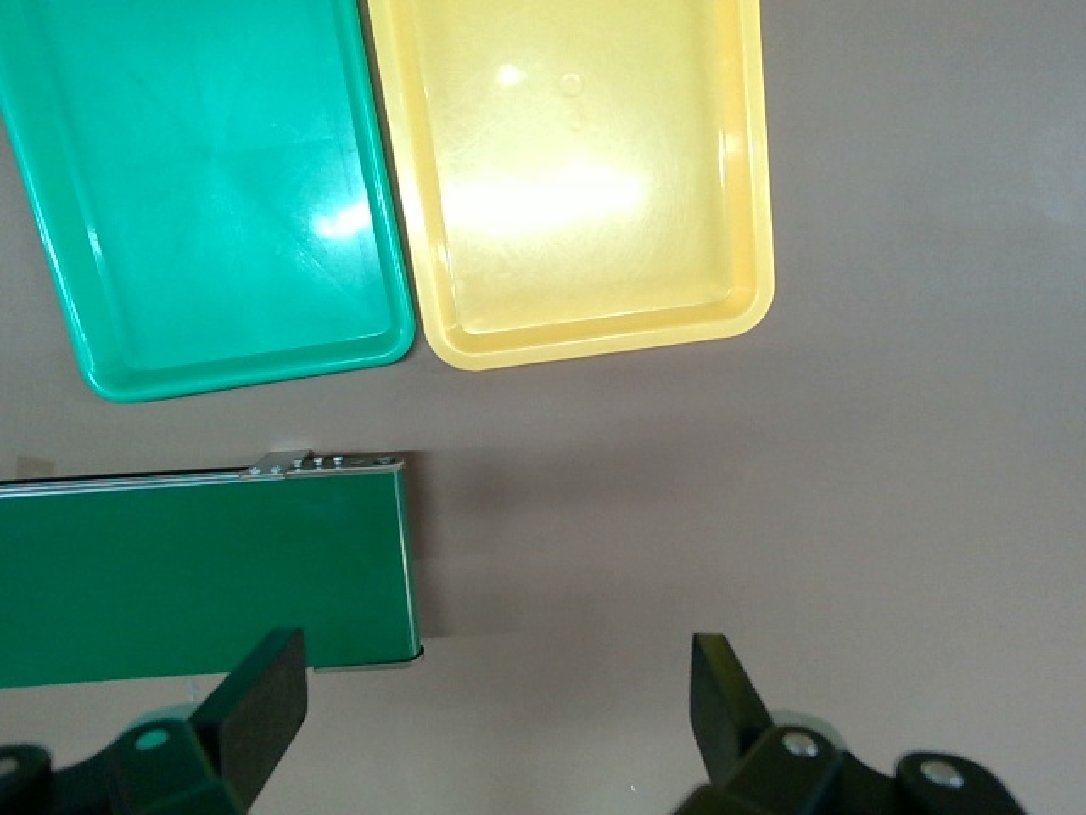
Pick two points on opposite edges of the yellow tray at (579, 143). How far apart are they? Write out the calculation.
Actual size ≈ 26.6 cm
Edge pixels: (400, 186), (766, 165)
Apparent size = √((766 - 400)² + (186 - 165)²) = 367 px
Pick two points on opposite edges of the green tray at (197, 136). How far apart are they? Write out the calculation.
Actual size ≈ 24.9 cm
Edge pixels: (34, 210), (380, 150)
Apparent size = √((380 - 34)² + (210 - 150)²) = 351 px
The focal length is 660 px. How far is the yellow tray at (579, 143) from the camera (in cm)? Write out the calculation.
Distance from the camera = focal length × actual size / apparent size = 660 × 26.6 / 367 = 47.8 cm
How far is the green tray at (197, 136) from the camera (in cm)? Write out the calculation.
Distance from the camera = focal length × actual size / apparent size = 660 × 24.9 / 351 = 46.8 cm
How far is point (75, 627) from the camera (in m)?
0.48
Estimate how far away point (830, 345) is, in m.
0.53
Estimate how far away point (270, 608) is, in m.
0.48
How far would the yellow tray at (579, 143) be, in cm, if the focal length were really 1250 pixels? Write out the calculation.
Distance from the camera = focal length × actual size / apparent size = 1250 × 26.6 / 367 = 90.6 cm
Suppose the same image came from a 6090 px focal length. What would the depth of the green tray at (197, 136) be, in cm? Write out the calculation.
Distance from the camera = focal length × actual size / apparent size = 6090 × 24.9 / 351 = 432.0 cm
